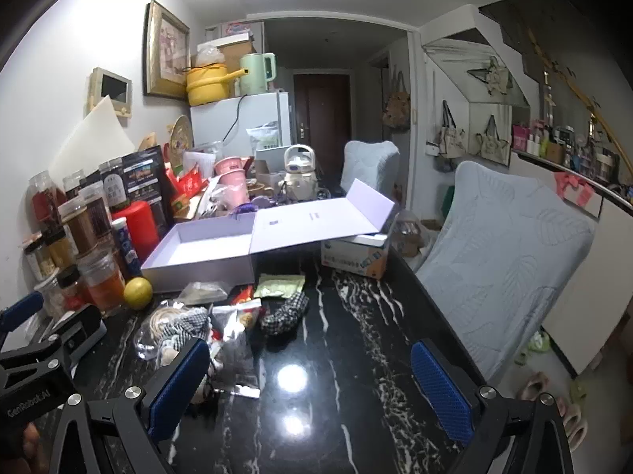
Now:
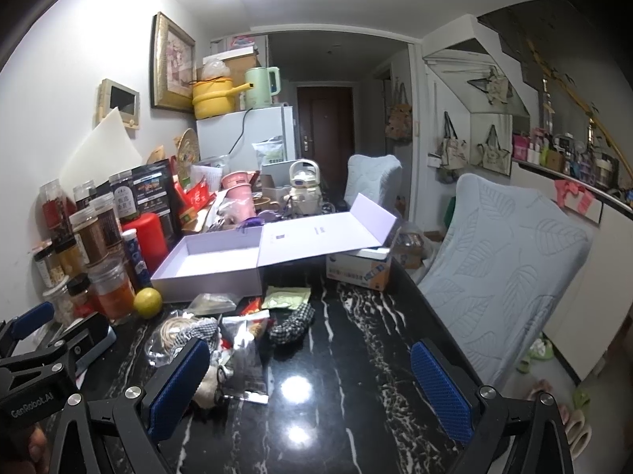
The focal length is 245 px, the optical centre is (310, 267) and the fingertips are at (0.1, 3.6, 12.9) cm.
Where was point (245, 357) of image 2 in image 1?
[235, 349]
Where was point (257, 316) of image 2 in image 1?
[248, 305]
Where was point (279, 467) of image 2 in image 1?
[271, 465]
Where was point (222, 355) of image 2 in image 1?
[212, 347]
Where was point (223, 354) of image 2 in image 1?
[213, 345]
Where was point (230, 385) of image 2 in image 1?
[220, 379]
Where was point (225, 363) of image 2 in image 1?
[215, 356]
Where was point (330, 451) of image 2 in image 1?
[324, 448]
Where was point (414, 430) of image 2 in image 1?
[412, 427]
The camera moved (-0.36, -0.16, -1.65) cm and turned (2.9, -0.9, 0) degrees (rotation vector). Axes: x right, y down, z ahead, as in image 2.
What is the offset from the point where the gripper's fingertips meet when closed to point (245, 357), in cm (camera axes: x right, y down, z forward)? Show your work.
Match in image 1: (235, 349)
Lens distortion: small
Corrected for the turn = (235, 349) rotated by (-2.9, 0.9, 0) degrees = (238, 363)
Parallax in x = 238 - 245 = -7 px, too small to triangulate
Depth ≈ 26.6 cm
Right of the camera ≈ -7.7 cm
Down from the camera ≈ 10.6 cm
Offset = (right, down, depth) - fingertips = (-7.7, 10.6, 26.6) - (0.1, 3.6, 12.9) = (-7.8, 7.0, 13.7) cm
Would the fingertips close on that exact spot? no
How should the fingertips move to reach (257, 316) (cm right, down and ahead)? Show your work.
Match in image 1: (248, 305)
Lens distortion: small
Corrected for the turn = (248, 305) rotated by (-2.9, 0.9, 0) degrees = (252, 318)
Parallax in x = 252 - 257 = -5 px, too small to triangulate
Depth ≈ 32.6 cm
Right of the camera ≈ -7.3 cm
Down from the camera ≈ 6.7 cm
Offset = (right, down, depth) - fingertips = (-7.3, 6.7, 32.6) - (0.1, 3.6, 12.9) = (-7.4, 3.1, 19.7) cm
Would the fingertips close on that exact spot? no
